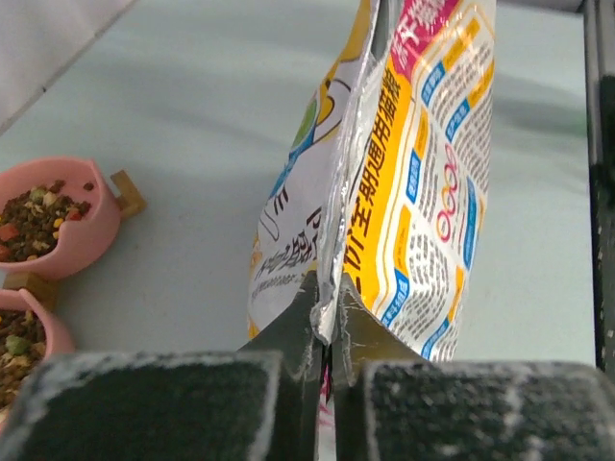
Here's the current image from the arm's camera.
does the point at <223, 218> sit further than 30 in away from the lens
(A) Yes
(B) No
Answer:
B
From the camera's point of view, is the point at <247, 288> or the point at <164, 181> farther away?
(A) the point at <247, 288>
(B) the point at <164, 181>
Answer:
B
For this image, determine the depth of the point at <603, 22>.
(A) 24 in
(B) 16 in
Answer:
A
In terms of depth, which comes first from the camera: the point at <569, 279> or the point at <528, 144>?
(A) the point at <528, 144>
(B) the point at <569, 279>
Answer:
B
distance the point at <223, 218> and the point at <569, 279>
(A) 22 in
(B) 14 in
Answer:
B
